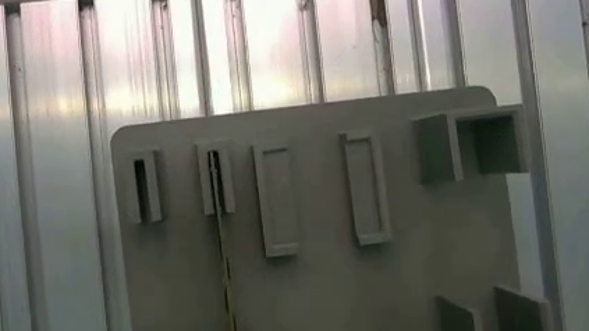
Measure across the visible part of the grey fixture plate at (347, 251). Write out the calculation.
Real span ≈ 20.4 cm
Edge pixels: (131, 307), (515, 262)
Span in the image = √((515 - 131)² + (307 - 262)²) = 387 px
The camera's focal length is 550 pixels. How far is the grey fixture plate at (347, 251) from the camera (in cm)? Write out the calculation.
Depth = focal length × real span / span in the image = 550 × 20.4 / 387 = 29.0 cm
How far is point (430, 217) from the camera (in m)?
0.291
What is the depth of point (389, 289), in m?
0.288
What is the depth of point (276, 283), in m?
0.286
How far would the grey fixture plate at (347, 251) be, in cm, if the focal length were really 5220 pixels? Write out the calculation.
Depth = focal length × real span / span in the image = 5220 × 20.4 / 387 = 275.2 cm
